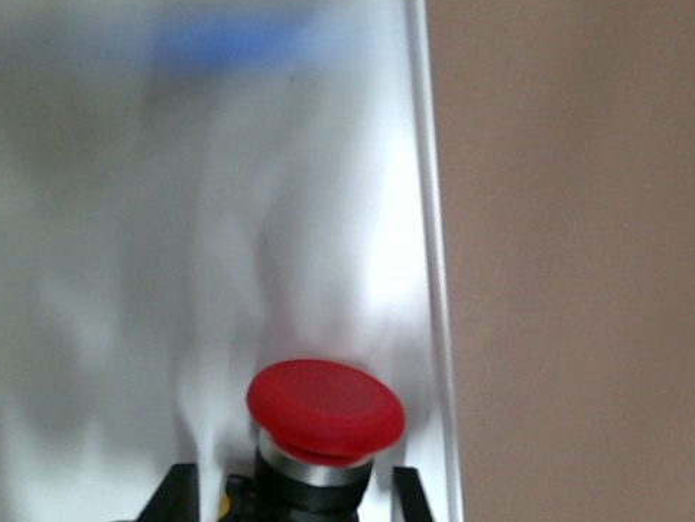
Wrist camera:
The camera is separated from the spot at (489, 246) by 30 cm.
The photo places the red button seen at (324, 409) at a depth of 14 cm.
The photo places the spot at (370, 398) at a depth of 14 cm.
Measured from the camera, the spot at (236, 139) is 14 cm away.
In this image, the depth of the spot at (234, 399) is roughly 15 cm.
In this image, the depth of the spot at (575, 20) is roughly 28 cm.
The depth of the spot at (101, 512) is 15 cm.
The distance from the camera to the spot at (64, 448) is 15 cm.
